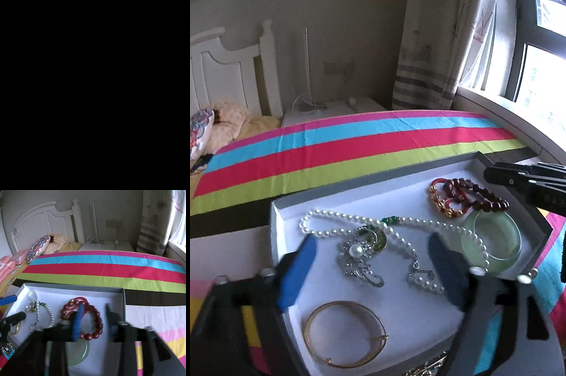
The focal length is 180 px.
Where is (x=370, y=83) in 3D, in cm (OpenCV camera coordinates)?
(-4.4, -63.3, 94.4)

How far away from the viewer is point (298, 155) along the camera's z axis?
0.269 meters

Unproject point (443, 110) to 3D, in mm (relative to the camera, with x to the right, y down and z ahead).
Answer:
(197, -229, 471)

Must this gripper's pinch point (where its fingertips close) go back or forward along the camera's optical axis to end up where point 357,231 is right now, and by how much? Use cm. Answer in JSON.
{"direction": "forward", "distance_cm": 3.4}

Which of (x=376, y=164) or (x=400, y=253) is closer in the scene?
(x=400, y=253)

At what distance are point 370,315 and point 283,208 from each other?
0.130m

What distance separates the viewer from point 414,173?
0.706ft

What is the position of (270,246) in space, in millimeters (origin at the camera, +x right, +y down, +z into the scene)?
(-86, 47, 119)

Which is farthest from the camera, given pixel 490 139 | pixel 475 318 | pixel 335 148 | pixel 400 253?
pixel 490 139

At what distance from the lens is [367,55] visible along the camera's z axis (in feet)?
2.673

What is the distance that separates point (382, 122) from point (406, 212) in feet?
0.805

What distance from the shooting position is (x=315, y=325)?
10.2 cm

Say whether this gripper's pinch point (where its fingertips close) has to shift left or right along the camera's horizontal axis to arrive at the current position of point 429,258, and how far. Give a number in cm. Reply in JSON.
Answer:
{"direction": "right", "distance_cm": 5.2}

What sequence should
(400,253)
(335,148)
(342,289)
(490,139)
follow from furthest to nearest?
(490,139), (335,148), (400,253), (342,289)

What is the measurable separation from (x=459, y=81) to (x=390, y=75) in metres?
0.549

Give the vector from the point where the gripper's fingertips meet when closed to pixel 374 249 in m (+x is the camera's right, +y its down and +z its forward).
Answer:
(0.002, 0.018, 0.023)

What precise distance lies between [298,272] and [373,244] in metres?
0.082

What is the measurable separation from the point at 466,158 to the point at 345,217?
0.192 m

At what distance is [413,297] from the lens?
0.415 feet

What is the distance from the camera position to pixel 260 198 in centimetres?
19.6

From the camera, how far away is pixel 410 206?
0.651ft

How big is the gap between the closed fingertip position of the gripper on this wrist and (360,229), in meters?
0.037

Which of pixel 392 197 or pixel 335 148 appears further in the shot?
pixel 335 148

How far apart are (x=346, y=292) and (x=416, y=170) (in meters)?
0.155

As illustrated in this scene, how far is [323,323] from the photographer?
0.105 m

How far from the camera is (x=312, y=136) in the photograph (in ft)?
1.029
